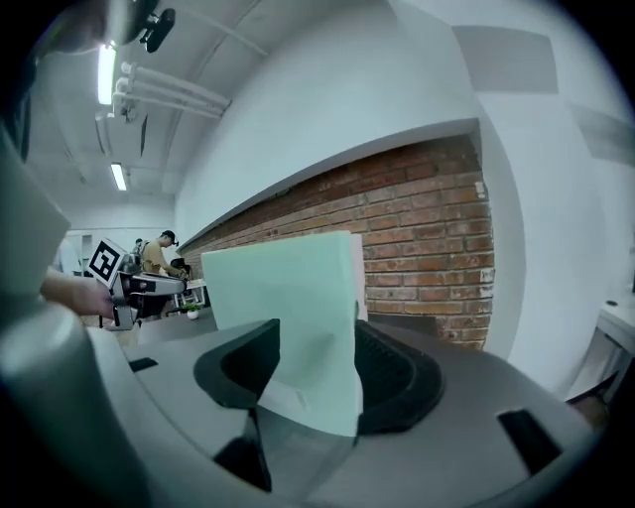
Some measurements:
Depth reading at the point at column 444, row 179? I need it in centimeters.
43.2 cm
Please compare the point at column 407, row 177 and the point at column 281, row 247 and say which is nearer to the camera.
the point at column 281, row 247
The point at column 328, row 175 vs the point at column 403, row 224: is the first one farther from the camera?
yes
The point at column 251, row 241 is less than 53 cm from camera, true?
no
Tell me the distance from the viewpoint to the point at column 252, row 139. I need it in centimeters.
84.8 cm
